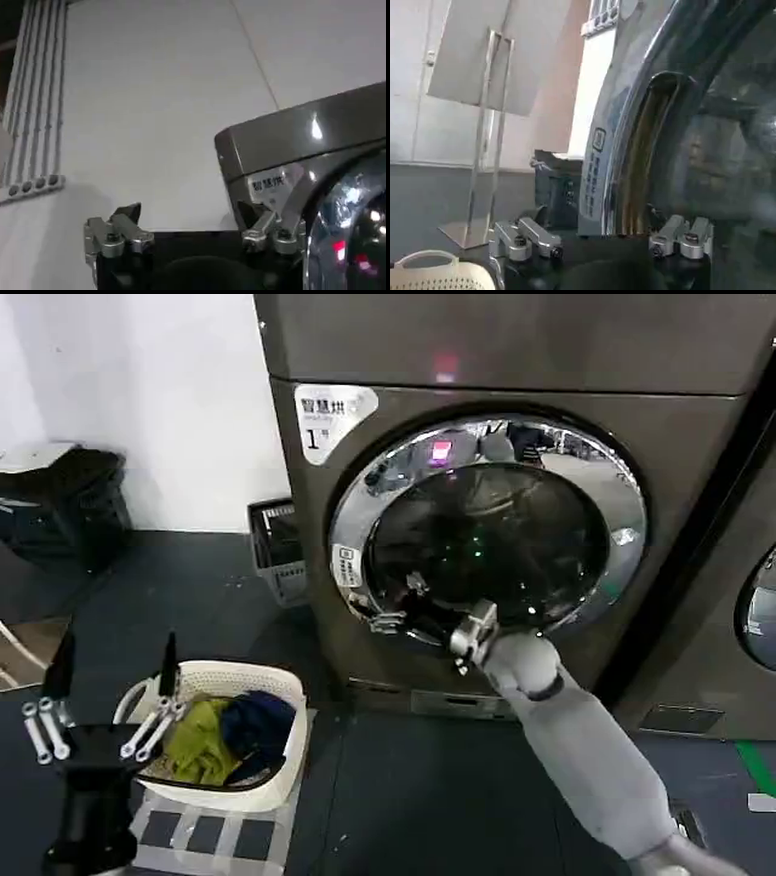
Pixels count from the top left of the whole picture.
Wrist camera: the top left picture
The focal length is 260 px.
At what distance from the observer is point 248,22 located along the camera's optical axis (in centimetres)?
200.7

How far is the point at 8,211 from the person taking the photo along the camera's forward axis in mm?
1617

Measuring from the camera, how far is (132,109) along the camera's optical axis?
1822 mm

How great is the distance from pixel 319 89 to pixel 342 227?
1.324m

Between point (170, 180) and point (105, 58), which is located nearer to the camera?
point (170, 180)

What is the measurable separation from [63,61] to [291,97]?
6.141 feet

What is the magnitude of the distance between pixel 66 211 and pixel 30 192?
290 mm

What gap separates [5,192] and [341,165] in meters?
1.912

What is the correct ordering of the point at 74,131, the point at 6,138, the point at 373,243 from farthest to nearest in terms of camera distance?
the point at 74,131, the point at 6,138, the point at 373,243

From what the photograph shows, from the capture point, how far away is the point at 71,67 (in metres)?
2.140

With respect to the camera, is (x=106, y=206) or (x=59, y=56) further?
(x=59, y=56)

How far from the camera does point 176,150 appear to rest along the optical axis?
160.8cm

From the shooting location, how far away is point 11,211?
161.3 centimetres

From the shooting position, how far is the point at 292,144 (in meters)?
0.603

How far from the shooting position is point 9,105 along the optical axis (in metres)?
2.061

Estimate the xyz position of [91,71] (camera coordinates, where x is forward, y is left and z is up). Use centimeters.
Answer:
(207.6, 82.6, 59.8)

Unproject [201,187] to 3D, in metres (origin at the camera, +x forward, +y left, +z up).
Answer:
(1.475, -0.047, -0.238)

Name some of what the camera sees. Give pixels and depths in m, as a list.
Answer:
- dryer (320, 149): 0.588 m
